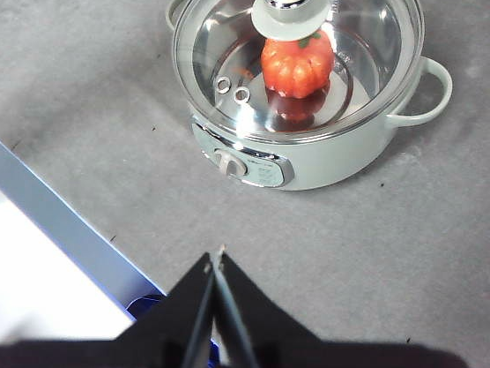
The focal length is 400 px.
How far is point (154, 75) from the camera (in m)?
0.579
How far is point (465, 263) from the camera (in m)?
0.409
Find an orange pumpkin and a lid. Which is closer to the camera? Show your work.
Orange pumpkin: at (297, 63), depth ≈ 41.5 cm
Lid: at (230, 37), depth ≈ 48.3 cm
Depths: 41.5 < 48.3
Closer to the camera: orange pumpkin
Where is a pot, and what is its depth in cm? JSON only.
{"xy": [315, 156], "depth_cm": 37.1}
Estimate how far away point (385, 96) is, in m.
0.353
